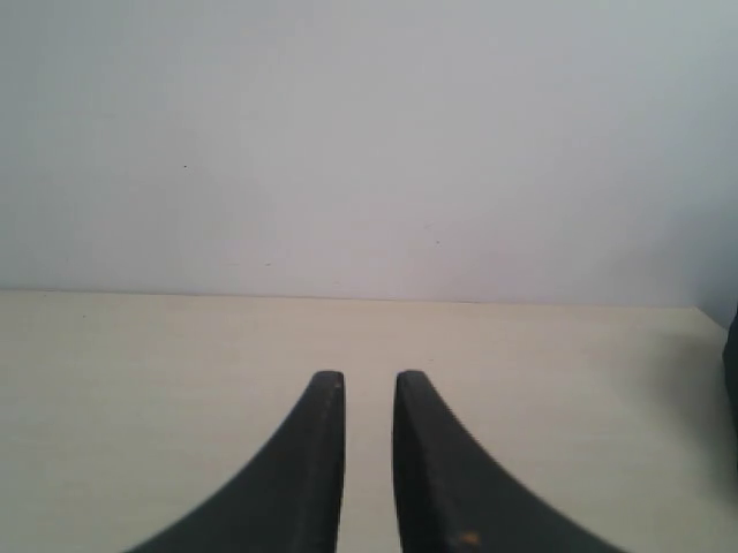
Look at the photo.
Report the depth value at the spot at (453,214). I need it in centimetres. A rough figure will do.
It's about 69 centimetres away.

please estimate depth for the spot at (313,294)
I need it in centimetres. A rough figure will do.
I'd estimate 73 centimetres.

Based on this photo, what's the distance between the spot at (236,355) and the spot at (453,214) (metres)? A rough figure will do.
Close to 0.30 metres.

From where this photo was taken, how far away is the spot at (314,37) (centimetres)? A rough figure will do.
Somewhere near 61 centimetres.

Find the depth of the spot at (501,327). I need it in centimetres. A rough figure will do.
Around 67 centimetres.

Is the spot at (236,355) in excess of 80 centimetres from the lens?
No.

